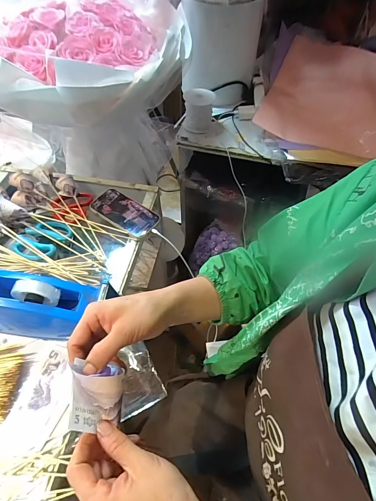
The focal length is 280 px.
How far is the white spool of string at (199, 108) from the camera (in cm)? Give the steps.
Opposite edges: (199, 88), (199, 134)
True size parallel to the image plane ~ 13.1 cm
Apparent size = 134 - 88 = 46 px
Depth = focal length * true size / apparent size = 280 * 13.1 / 46 = 79.7 cm
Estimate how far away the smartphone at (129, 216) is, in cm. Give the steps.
Opposite edges: (97, 197), (151, 230)
True size parallel to the image plane ~ 13.4 cm
Apparent size = sqrt((151 - 97)**2 + (230 - 197)**2) = 63 px
Depth = focal length * true size / apparent size = 280 * 13.4 / 63 = 59.6 cm
